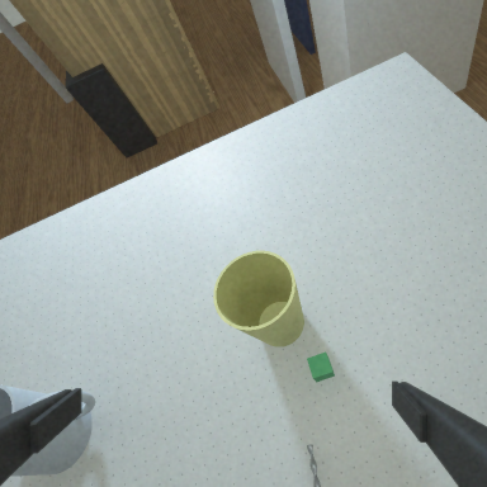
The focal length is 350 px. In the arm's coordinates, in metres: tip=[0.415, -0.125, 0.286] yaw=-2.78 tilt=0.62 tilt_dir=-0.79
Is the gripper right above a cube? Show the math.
Cube: pixel (320, 367)
Spot straight below the gripper: (337, 438)
Offset right in the picture ≈ -0.008 m
Offset up in the picture ≈ 0.064 m
Picture right, in the arm's axes = (cos(yaw), sin(yaw)) = (cos(-2.78), sin(-2.78)) = (-0.935, -0.354)
Picture up, in the arm's axes = (-sin(yaw), cos(yaw)) = (0.354, -0.935)
Move = offset right * picture right + offset up * picture up = -0.008 * (-0.935, -0.354) + 0.064 * (0.354, -0.935) = (0.030, -0.057) m
Goal = tip + move = (0.415, -0.125) + (0.030, -0.057) = (0.445, -0.182) m
Distance to move = sqrt(0.030^2 + (-0.057)^2) = 0.064 m
Lined up (within 0.02 m)? 0.064 >= 0.02, so no
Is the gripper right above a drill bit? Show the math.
Drill bit: pixel (313, 466)
Spot straight below the gripper: (337, 438)
Offset right in the picture ≈ -0.024 m
Offset up in the picture ≈ -0.022 m
Picture right, in the arm's axes = (cos(yaw), sin(yaw)) = (cos(-2.78), sin(-2.78)) = (-0.935, -0.354)
Picture up, in the arm's axes = (-sin(yaw), cos(yaw)) = (0.354, -0.935)
Move = offset right * picture right + offset up * picture up = -0.024 * (-0.935, -0.354) + (-0.022) * (0.354, -0.935) = (0.015, 0.029) m
Goal = tip + move = (0.415, -0.125) + (0.015, 0.029) = (0.430, -0.096) m
Distance to move = sqrt(0.015^2 + 0.029^2) = 0.033 m
Lined up (within 0.02 m)? 0.033 >= 0.02, so no
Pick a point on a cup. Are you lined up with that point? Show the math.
Cup: pixel (260, 298)
Spot straight below the gripper: (337, 438)
Offset right in the picture ≈ -0.071 m
Offset up in the picture ≈ 0.147 m
Picture right, in the arm's axes = (cos(yaw), sin(yaw)) = (cos(-2.78), sin(-2.78)) = (-0.935, -0.354)
Picture up, in the arm's axes = (-sin(yaw), cos(yaw)) = (0.354, -0.935)
Move = offset right * picture right + offset up * picture up = -0.071 * (-0.935, -0.354) + 0.147 * (0.354, -0.935) = (0.118, -0.112) m
Goal = tip + move = (0.415, -0.125) + (0.118, -0.112) = (0.533, -0.237) m
Distance to move = sqrt(0.118^2 + (-0.112)^2) = 0.163 m
Lined up (within 0.02 m)? 0.163 >= 0.02, so no
